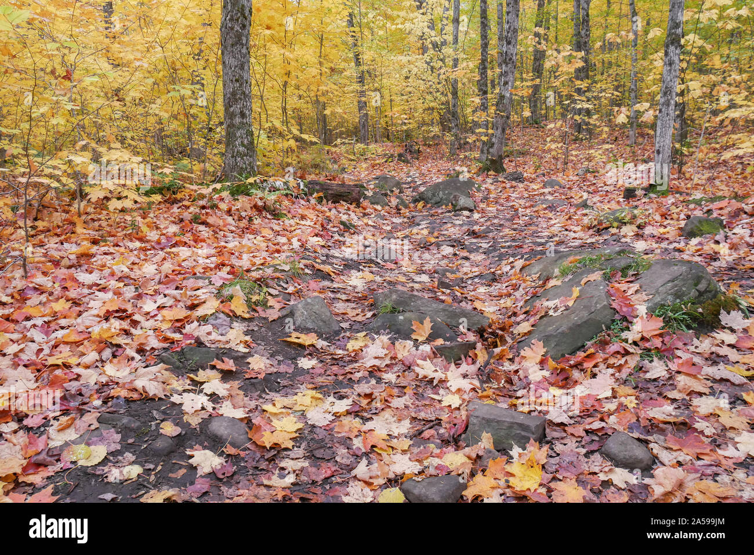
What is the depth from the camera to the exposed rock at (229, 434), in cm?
266.2
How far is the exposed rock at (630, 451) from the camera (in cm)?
254.5
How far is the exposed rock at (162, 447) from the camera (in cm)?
247.7
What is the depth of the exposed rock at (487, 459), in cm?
263.7
